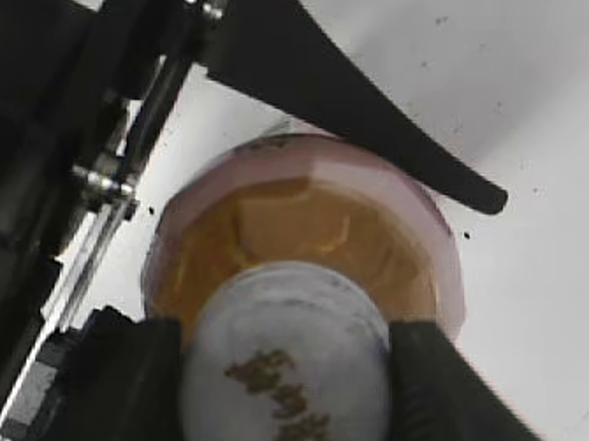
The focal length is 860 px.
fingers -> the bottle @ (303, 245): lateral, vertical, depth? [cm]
Right: 0.3 cm, up: 0.8 cm, forward: 2.9 cm.
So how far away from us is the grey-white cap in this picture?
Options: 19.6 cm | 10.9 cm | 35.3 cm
10.9 cm
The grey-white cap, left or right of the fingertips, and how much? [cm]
Left: 0.1 cm.
